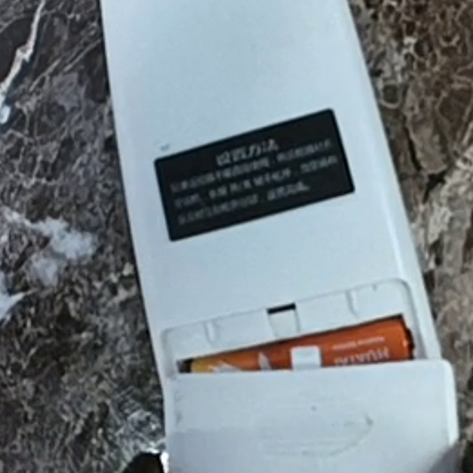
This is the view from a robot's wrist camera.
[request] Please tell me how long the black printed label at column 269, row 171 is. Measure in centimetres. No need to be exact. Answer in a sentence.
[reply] The longest measurement of the black printed label at column 269, row 171 is around 4 cm.
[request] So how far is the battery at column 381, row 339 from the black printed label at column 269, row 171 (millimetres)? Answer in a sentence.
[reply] The segment joining the battery at column 381, row 339 and the black printed label at column 269, row 171 has a length of 38 mm.
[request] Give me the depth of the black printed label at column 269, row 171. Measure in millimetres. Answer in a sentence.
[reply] Seen from the camera, the black printed label at column 269, row 171 lies at a depth of 118 mm.
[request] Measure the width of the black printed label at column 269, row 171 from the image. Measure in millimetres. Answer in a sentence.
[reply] The black printed label at column 269, row 171 measures 16 mm across.
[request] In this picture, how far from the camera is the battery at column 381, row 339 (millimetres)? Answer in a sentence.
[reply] The battery at column 381, row 339 has a depth from the camera of 110 mm.
